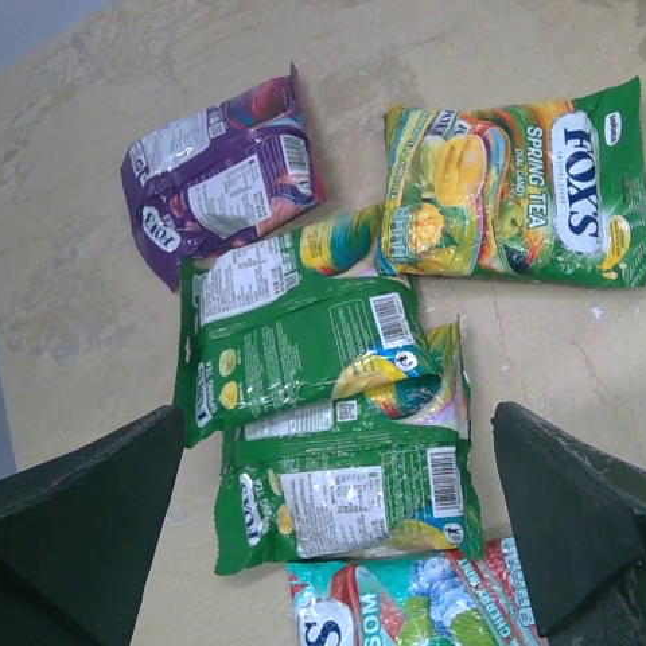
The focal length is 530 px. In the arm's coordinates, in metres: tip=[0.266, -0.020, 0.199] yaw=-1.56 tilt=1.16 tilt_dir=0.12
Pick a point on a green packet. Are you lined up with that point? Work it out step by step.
Green packet: at (528, 191)
Where the gripper would land if lowered vertically: (418, 456)
Error right in the picture: about 0.073 m
Error up in the picture: about 0.152 m
Picture right, in the arm's axes = (cos(yaw), sin(yaw)) = (cos(-1.56), sin(-1.56)) = (0.011, -1.000)
Picture up, in the arm's axes = (-sin(yaw), cos(yaw)) = (1.000, 0.011)
Move = error right * picture right + error up * picture up = 0.073 * (0.011, -1.000) + 0.152 * (1.000, 0.011) = (0.153, -0.071) m
Target = tip + move = (0.266, -0.020) + (0.153, -0.071) = (0.419, -0.091) m
Length of the move = sqrt(0.153^2 + (-0.071)^2) = 0.169 m
Lined up (within 0.02 m)? 0.169 >= 0.02, so no
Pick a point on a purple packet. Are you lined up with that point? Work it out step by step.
Purple packet: at (226, 174)
Where the gripper would land if lowered vertically: (418, 456)
Error right in the picture: about -0.128 m
Error up in the picture: about 0.197 m
Picture right, in the arm's axes = (cos(yaw), sin(yaw)) = (cos(-1.56), sin(-1.56)) = (0.011, -1.000)
Picture up, in the arm's axes = (-sin(yaw), cos(yaw)) = (1.000, 0.011)
Move = error right * picture right + error up * picture up = -0.128 * (0.011, -1.000) + 0.197 * (1.000, 0.011) = (0.196, 0.130) m
Target = tip + move = (0.266, -0.020) + (0.196, 0.130) = (0.462, 0.110) m
Length of the move = sqrt(0.196^2 + 0.130^2) = 0.235 m
Lined up (within 0.02 m)? 0.235 >= 0.02, so no
